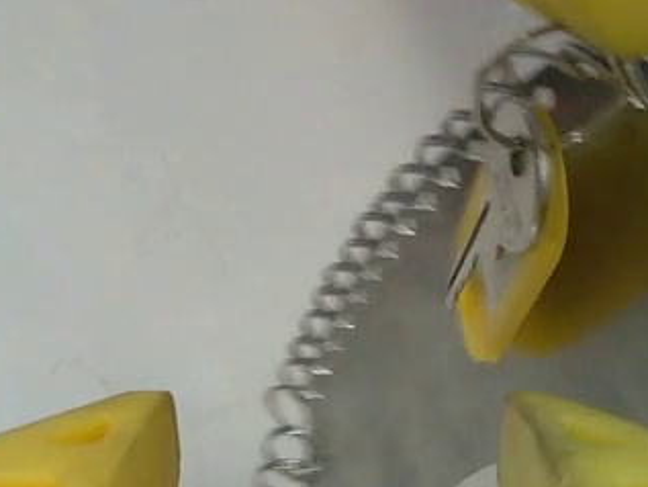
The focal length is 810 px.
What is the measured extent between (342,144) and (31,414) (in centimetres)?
15.2

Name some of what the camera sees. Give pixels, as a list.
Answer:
- tiny yellow key [520,238]

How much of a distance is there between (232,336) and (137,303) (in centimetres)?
3.5

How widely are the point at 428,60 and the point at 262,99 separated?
78mm

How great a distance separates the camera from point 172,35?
0.36 meters

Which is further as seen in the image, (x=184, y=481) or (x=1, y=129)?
(x=1, y=129)

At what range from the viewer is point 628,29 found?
70 mm

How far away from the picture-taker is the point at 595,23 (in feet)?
0.22

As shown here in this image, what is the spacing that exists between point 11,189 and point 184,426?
118mm

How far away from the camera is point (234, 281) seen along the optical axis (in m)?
0.29

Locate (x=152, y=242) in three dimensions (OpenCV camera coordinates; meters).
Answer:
(-0.063, -0.001, 0.296)

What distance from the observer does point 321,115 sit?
0.33m

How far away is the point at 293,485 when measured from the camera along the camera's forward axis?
0.25 meters

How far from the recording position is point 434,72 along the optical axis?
1.153 feet

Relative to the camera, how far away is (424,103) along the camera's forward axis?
0.34 meters

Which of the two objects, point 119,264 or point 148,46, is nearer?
point 119,264

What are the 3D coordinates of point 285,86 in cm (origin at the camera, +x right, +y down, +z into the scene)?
(-1.7, -6.8, 34.3)

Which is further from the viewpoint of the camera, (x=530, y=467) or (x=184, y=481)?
(x=184, y=481)
